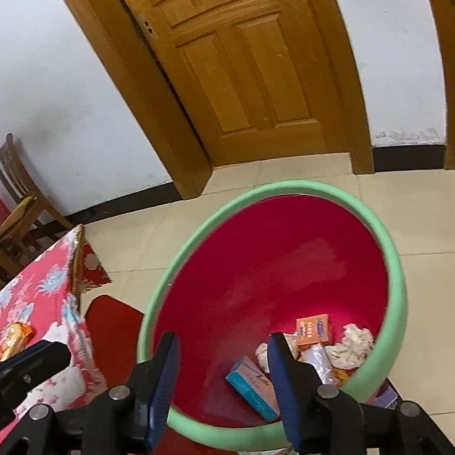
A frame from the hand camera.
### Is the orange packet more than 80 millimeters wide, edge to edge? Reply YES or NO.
NO.

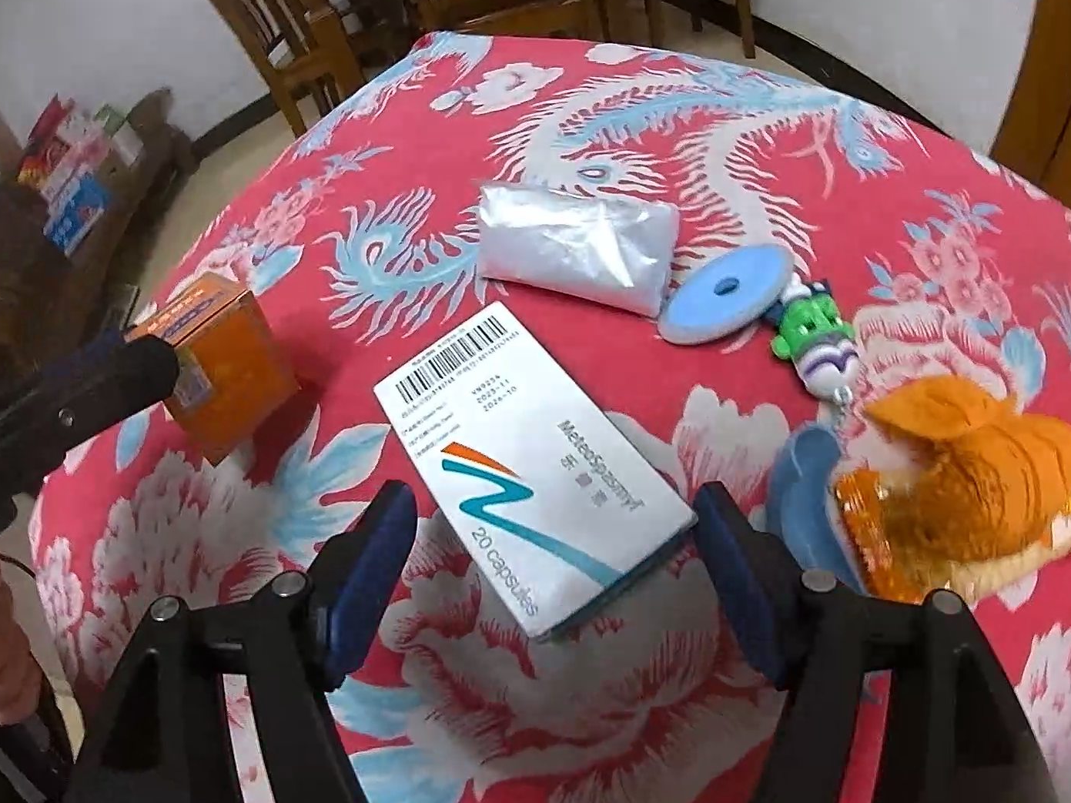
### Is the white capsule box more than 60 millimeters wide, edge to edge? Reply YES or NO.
NO.

